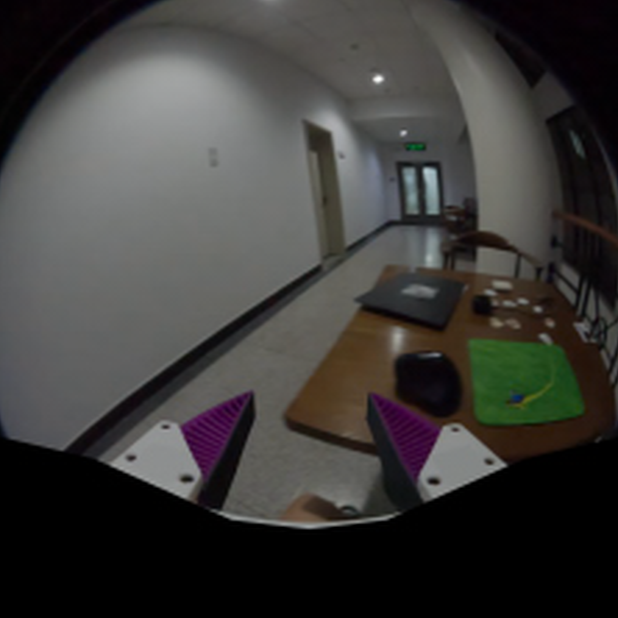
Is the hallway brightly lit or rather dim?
Rather dim
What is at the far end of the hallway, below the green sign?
Glass double doors
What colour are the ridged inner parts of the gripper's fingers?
Purple
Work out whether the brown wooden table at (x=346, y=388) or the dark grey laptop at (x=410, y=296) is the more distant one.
The dark grey laptop.
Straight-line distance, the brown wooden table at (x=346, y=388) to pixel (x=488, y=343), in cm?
29.5 cm.
